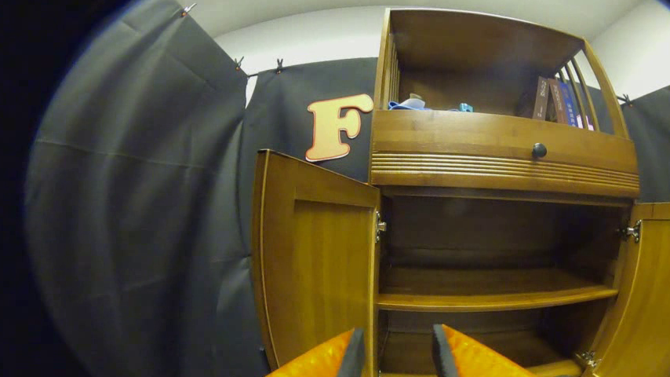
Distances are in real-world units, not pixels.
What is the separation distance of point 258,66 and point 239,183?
79.0 centimetres

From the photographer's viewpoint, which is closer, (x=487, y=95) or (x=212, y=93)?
(x=487, y=95)

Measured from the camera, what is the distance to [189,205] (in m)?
0.754

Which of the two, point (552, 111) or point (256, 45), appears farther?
point (256, 45)

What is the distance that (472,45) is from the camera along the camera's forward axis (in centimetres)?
59.7

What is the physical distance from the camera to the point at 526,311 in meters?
0.547

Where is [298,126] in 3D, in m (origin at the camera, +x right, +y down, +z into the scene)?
(-0.164, -0.303, 1.046)

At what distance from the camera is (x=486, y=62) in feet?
2.155

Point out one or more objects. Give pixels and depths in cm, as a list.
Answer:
- shoe cabinet [502,158]: 33.9 cm
- dark knob [538,151]: 30.8 cm

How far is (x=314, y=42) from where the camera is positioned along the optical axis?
1.225 metres

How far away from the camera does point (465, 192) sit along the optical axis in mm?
359

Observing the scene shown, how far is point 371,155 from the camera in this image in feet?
1.371

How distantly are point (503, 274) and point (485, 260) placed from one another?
0.384 ft

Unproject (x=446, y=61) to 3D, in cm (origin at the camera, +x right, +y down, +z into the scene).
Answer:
(34.9, -51.9, 71.3)

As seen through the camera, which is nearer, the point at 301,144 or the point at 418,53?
the point at 418,53

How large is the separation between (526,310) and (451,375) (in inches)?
32.61

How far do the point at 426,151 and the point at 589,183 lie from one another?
1.046ft

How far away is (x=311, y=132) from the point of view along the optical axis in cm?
101.8
